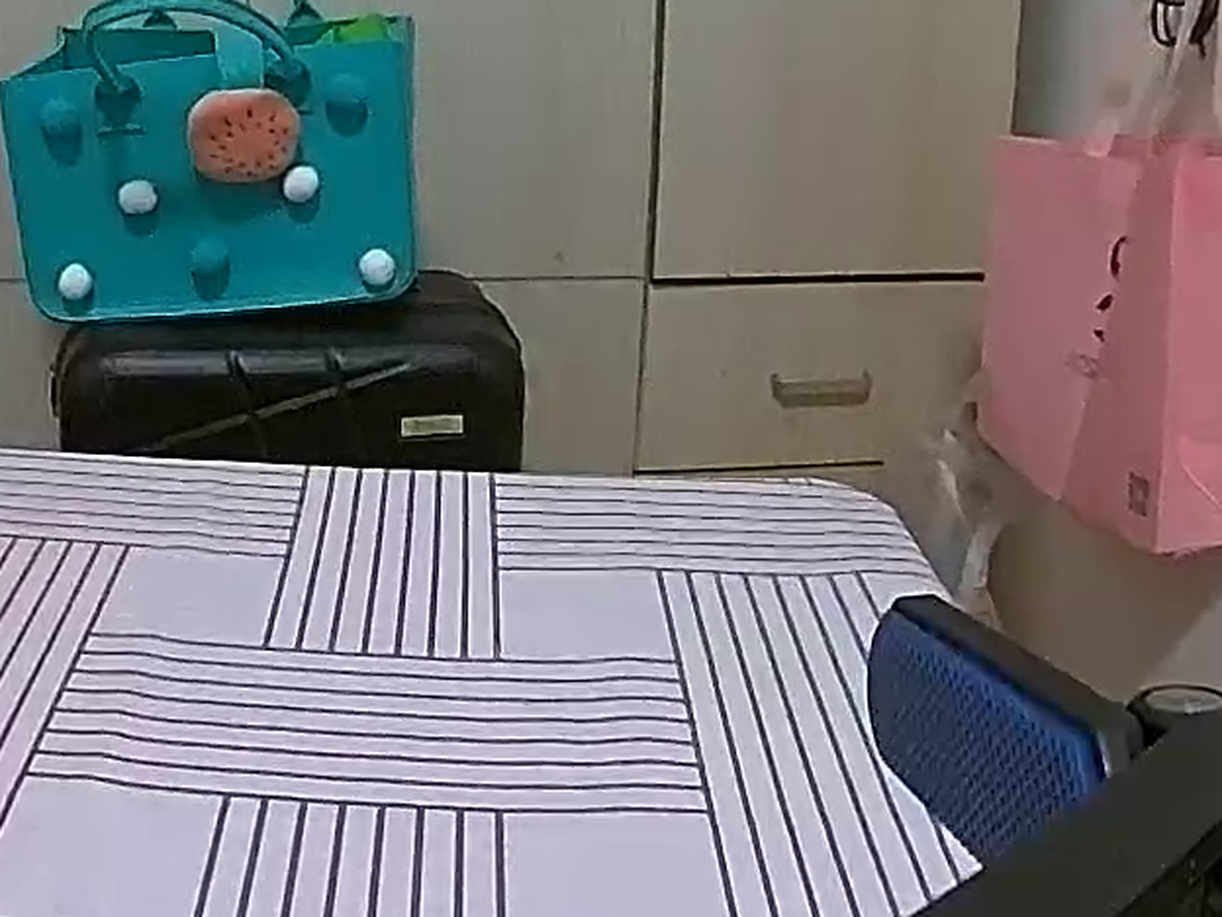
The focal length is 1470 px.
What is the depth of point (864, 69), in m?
1.256
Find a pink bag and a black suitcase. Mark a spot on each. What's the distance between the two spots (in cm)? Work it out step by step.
Pink bag: at (1125, 332), depth ≈ 91.5 cm
Black suitcase: at (292, 390), depth ≈ 107.2 cm
Gap in the image plane ≈ 57.5 cm
Depth gap = 107.2 - 91.5 = 15.7 cm
Straight-line distance = √(gap in the image plane² + depth gap²) = √(57.5² + 15.7²) = 59.6 cm
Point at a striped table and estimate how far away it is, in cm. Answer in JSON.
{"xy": [380, 753], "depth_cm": 38.7}
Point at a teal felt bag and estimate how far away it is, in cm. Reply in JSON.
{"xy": [208, 145], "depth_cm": 104.1}
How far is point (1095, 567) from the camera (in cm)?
106.9
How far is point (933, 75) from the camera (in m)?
1.260
